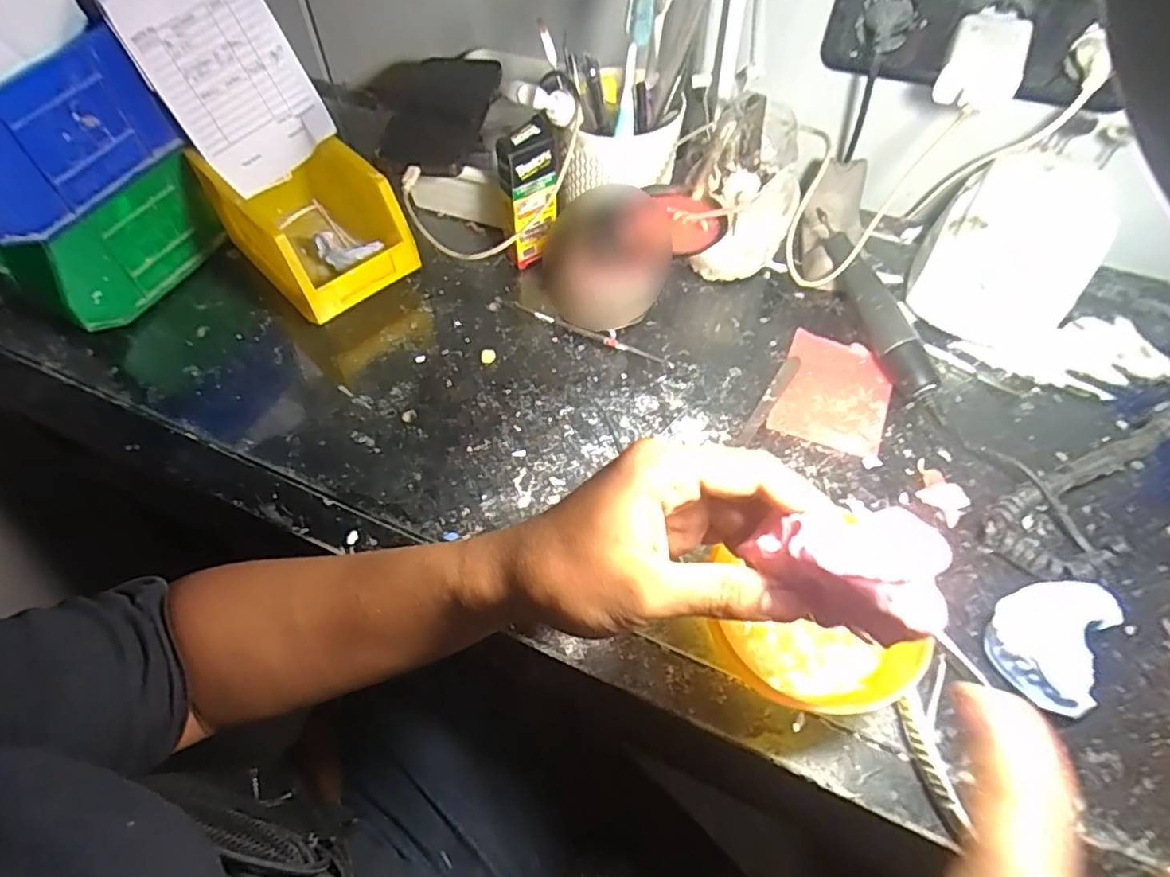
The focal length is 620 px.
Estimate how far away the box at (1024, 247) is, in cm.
46.9
